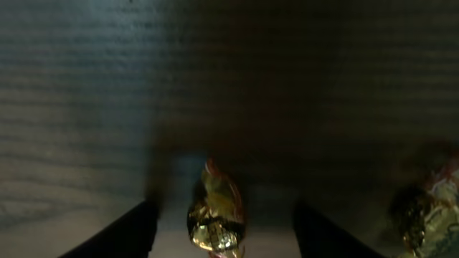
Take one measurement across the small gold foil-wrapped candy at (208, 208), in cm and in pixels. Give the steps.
True span ≈ 1.9 cm
Edge pixels: (190, 208), (242, 208)
Span in the image = 242 − 190 = 52 px
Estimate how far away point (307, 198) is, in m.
0.090
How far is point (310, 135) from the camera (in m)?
0.077
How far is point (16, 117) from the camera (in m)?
0.076
